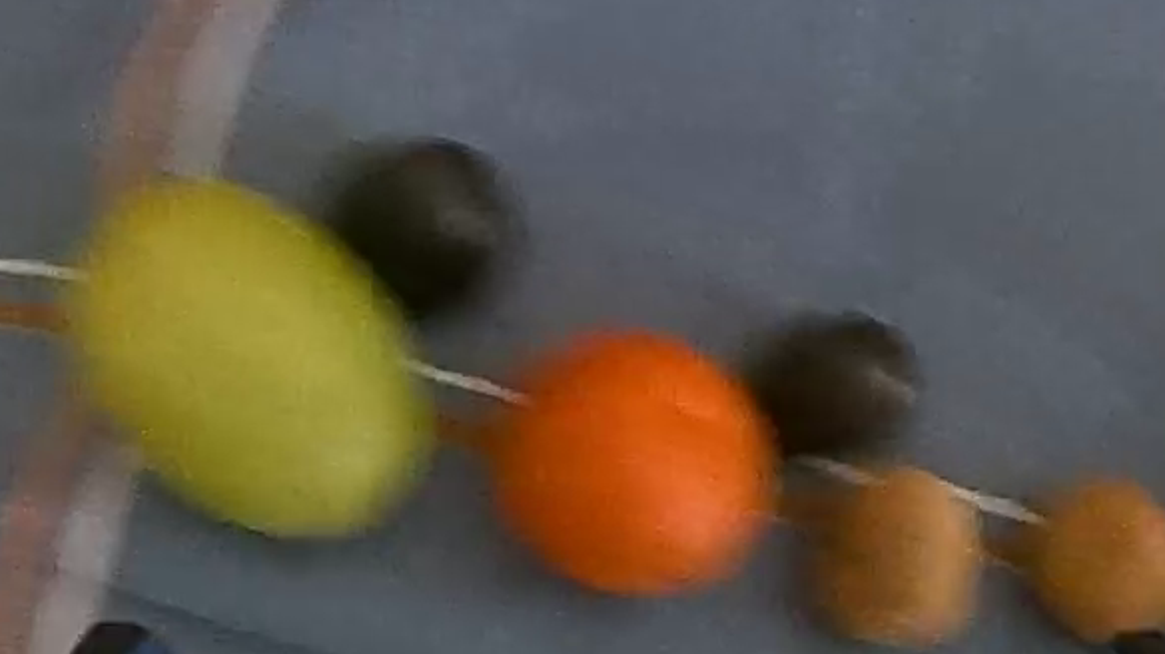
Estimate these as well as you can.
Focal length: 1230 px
Q1. Would a 30mm slot accommodate the green fruit near (258, 377) widthwise? Write 1 for yes and 0 for no.
A1. 0

Q2. How far from the camera would you say the green fruit near (258, 377) is?
A2. 141mm

